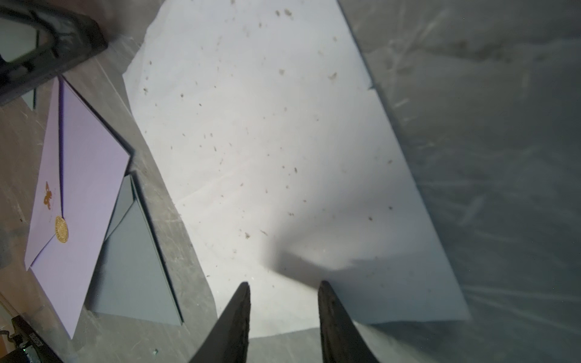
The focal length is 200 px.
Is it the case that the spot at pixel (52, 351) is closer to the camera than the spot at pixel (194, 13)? no
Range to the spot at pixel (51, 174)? 19.0cm
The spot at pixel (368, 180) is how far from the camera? 8.2cm
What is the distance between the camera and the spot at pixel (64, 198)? 18.4cm
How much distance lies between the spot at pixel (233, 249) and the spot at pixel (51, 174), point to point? 20.5cm
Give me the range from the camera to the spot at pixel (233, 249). 12.0cm
